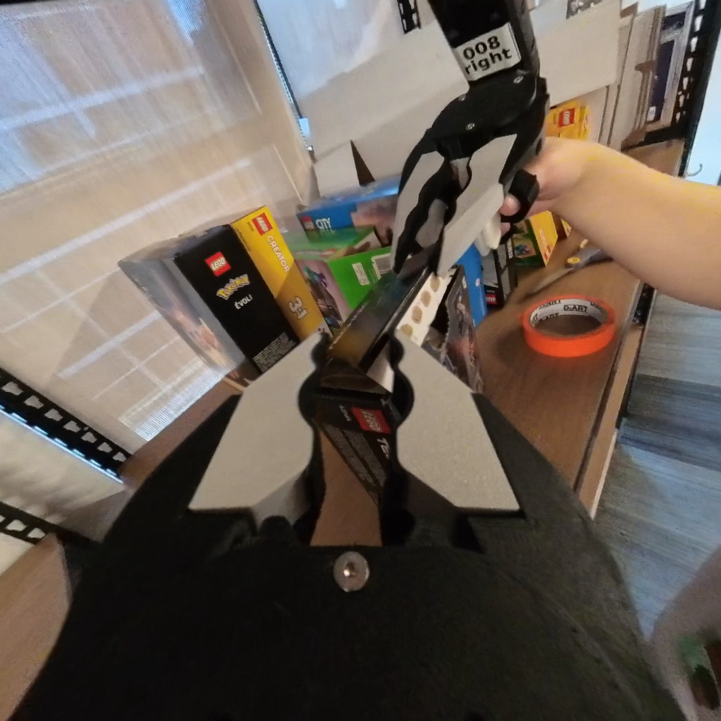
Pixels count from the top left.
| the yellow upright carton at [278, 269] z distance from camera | 398 mm |
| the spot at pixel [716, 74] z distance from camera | 1943 mm |
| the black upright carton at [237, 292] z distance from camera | 350 mm |
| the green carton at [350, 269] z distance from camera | 356 mm |
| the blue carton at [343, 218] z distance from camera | 432 mm |
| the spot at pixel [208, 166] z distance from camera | 579 mm |
